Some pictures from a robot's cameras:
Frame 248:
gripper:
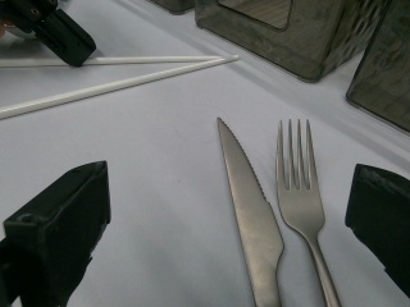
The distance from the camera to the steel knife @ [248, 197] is 15.7 cm.
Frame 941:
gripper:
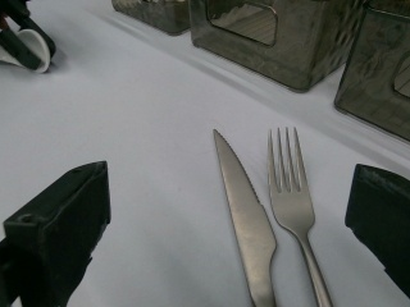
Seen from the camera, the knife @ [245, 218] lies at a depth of 16.2 cm.
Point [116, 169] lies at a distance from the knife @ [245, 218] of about 9.7 cm.
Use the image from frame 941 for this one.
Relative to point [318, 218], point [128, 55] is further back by 15.0 cm.
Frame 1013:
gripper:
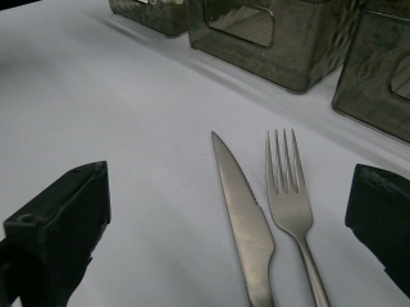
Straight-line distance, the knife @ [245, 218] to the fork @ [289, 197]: 3.1 cm.
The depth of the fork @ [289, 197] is 16.9 cm.
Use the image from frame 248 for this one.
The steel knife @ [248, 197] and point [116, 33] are 23.1 cm apart.
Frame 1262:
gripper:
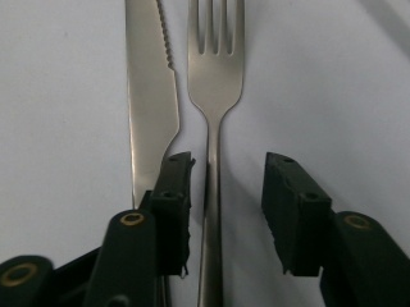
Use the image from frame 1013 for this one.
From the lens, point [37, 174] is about 20.0 cm away.
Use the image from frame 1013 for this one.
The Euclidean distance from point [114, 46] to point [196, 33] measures 10.6 cm.
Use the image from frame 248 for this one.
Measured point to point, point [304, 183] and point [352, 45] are 14.1 cm apart.
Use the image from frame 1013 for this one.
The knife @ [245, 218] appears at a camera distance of 16.2 cm.
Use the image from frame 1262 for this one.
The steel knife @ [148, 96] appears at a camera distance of 11.9 cm.
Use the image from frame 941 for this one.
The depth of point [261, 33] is 31.1 cm.
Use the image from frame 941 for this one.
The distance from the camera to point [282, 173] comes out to 18.3 cm.
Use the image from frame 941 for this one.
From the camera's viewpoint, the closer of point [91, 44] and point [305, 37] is point [305, 37].
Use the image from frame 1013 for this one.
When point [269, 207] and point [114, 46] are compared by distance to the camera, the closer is point [269, 207].
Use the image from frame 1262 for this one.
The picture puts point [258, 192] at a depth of 11.4 cm.
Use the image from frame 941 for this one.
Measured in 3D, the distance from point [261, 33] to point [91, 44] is 20.3 cm.
